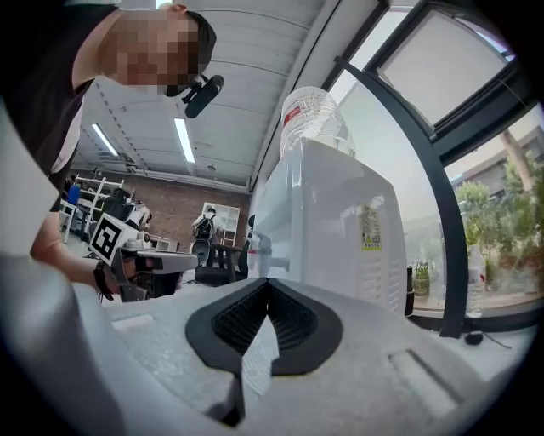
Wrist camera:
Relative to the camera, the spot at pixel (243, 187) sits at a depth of 3.626 m.
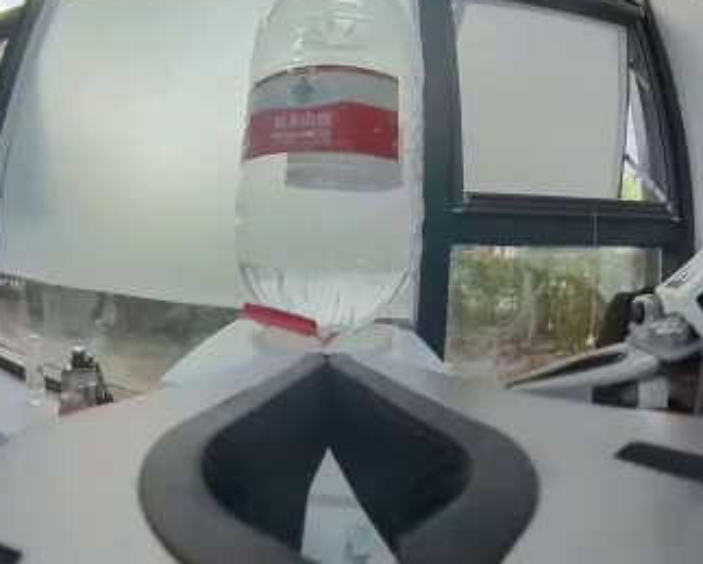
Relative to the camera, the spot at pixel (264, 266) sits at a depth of 0.315 m.
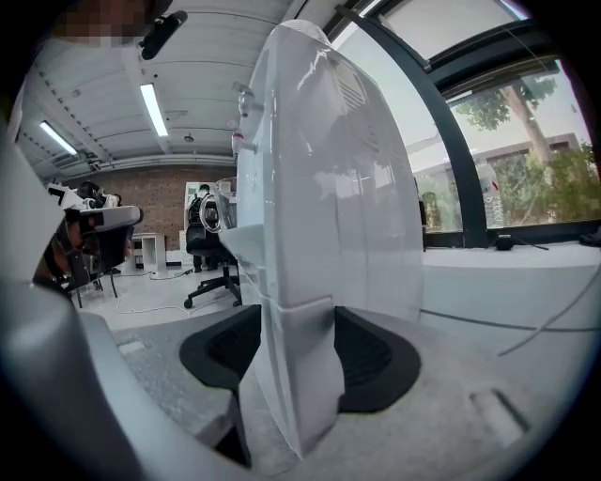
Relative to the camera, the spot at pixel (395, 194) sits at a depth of 0.171 m.
